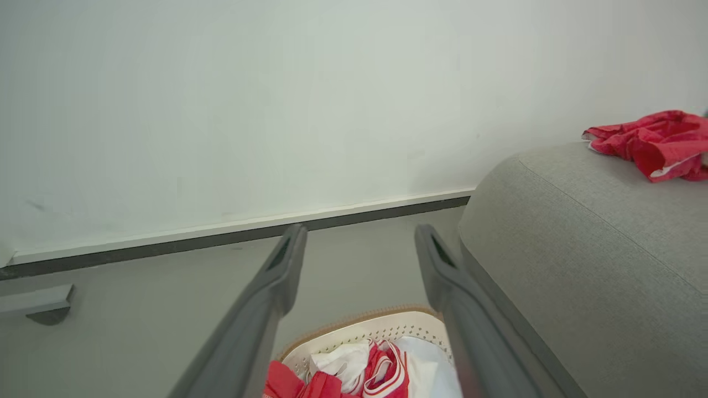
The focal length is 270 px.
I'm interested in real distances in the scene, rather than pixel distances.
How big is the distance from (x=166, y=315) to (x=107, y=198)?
0.277m

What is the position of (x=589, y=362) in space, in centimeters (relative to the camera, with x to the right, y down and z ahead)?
(35.7, 23.2, 39.2)

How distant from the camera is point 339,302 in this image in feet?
2.001

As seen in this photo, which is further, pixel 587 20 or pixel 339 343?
pixel 587 20

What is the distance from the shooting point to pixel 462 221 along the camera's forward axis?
0.648 metres

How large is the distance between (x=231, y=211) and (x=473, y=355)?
69.2 cm

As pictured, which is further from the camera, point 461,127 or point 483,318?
point 461,127

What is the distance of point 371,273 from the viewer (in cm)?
68.0

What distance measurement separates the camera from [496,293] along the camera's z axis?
56.2 centimetres

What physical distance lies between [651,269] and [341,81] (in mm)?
585

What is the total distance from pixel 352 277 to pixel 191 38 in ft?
1.882

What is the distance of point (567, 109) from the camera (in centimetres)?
80.6

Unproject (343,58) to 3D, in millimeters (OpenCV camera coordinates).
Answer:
(-22, -303, 529)

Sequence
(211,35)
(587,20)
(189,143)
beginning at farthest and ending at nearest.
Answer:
(587,20), (189,143), (211,35)

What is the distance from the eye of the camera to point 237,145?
1.868 feet

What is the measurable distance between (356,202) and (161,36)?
0.545m

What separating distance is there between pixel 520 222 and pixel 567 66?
0.544m

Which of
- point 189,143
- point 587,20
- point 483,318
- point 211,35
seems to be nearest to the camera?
point 483,318

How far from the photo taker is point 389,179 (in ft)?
2.502

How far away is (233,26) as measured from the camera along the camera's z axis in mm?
443

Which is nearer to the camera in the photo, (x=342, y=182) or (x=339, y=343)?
(x=339, y=343)

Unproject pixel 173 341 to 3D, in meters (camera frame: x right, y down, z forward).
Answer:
(-0.353, 0.255, 0.510)

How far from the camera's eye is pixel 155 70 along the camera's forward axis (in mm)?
444
